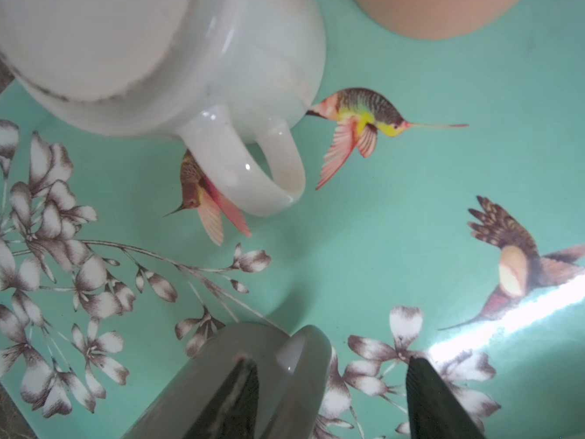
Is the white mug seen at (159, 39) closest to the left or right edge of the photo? Left
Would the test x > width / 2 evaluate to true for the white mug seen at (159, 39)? No
